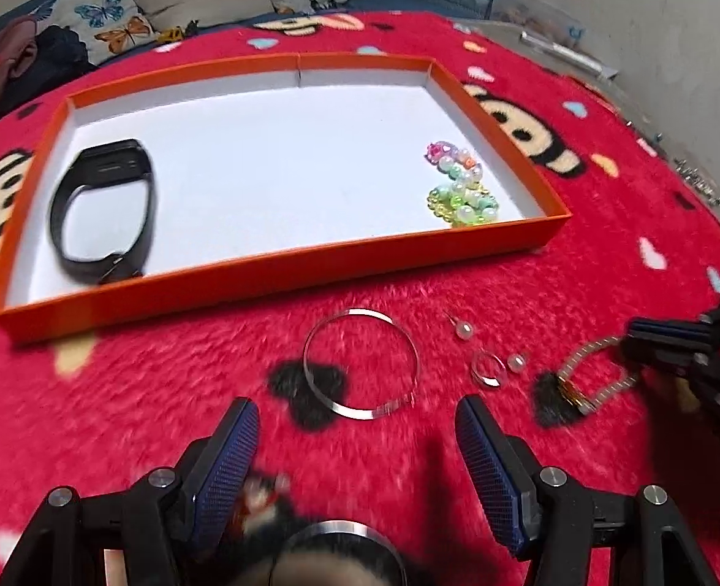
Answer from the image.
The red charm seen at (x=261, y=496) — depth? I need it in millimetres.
117mm.
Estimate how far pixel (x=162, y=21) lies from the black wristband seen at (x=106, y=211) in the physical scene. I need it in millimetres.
1548mm.
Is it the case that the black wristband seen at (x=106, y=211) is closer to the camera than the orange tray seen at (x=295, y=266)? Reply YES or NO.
NO.
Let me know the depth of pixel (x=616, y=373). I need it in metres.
0.165m.
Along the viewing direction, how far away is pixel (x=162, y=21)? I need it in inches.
42.5in.
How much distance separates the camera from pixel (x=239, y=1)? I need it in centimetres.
120.9cm.
